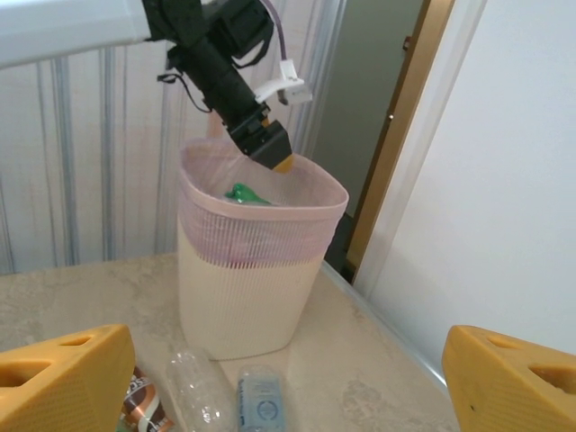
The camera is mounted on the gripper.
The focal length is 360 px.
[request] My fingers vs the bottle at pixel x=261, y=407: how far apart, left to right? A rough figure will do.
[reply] left by 36 millimeters
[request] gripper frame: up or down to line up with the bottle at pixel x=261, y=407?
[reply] down
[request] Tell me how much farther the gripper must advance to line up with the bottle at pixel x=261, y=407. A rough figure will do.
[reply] about 235 millimeters
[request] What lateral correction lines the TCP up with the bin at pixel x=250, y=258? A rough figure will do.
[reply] left by 54 millimeters
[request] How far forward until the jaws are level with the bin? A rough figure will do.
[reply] about 345 millimeters
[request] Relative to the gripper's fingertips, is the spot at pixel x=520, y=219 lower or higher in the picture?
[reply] higher
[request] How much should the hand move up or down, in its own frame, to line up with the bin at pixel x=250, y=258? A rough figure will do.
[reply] down by 206 millimeters
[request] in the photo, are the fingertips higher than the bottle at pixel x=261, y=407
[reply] yes
